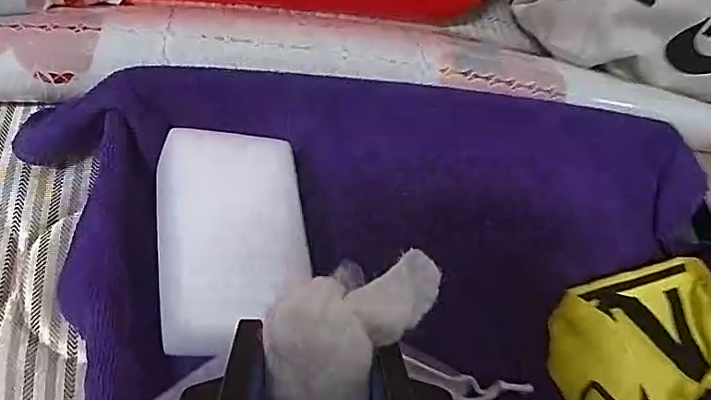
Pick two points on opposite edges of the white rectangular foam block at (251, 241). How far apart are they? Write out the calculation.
Real size ≈ 5.3 cm
Edges: (157, 244), (307, 240)
Apparent size = √((307 − 157)² + (244 − 240)²) = 150 px
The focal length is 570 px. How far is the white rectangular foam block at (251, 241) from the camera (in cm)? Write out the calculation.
Distance from the camera = focal length × real size / apparent size = 570 × 5.3 / 150 = 20.1 cm
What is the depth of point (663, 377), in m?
0.21
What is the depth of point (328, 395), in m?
0.11
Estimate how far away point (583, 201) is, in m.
0.29
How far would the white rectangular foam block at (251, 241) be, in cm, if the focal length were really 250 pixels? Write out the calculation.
Distance from the camera = focal length × real size / apparent size = 250 × 5.3 / 150 = 8.8 cm
